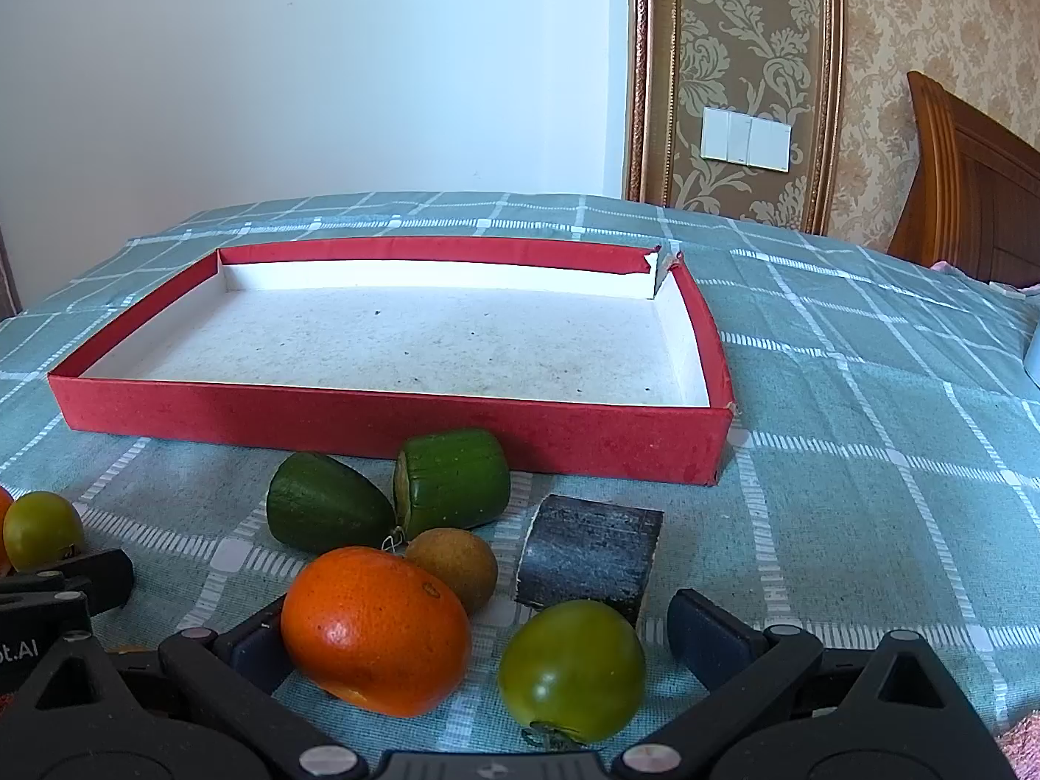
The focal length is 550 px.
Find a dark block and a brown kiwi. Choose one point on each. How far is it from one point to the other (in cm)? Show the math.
Dark block: at (593, 558), depth ≈ 13.5 cm
Brown kiwi: at (457, 569), depth ≈ 14.5 cm
Difference in the image plane ≈ 3.5 cm
Depth difference = 14.5 - 13.5 = 1.0 cm
Total distance = √(difference in the image plane² + depth difference²) = √(3.5² + 1.0²) = 3.6 cm
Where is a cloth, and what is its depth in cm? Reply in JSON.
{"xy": [865, 389], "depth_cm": 26.4}
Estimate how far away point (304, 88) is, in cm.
69.8
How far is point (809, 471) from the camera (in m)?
0.205
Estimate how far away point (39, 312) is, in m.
0.393
